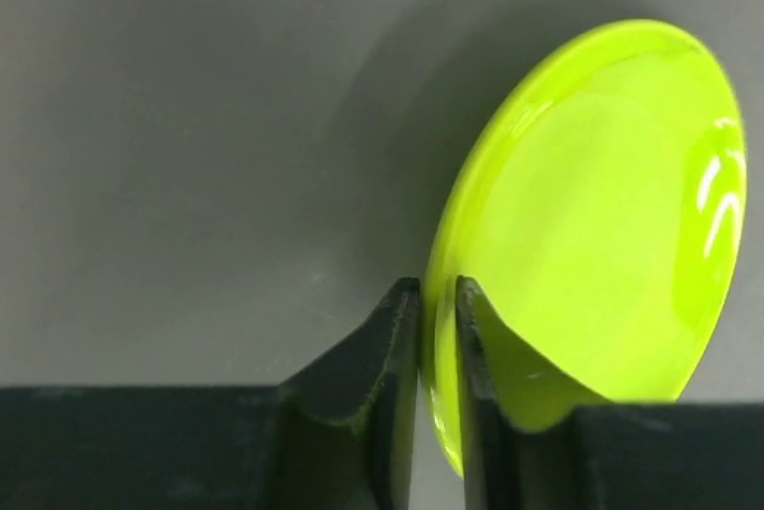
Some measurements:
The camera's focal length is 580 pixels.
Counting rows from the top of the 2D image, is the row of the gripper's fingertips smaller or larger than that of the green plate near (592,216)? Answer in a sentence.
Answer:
The row number is larger for the gripper's fingertips.
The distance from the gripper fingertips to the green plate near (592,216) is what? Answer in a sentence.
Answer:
It measures 0.069 m.
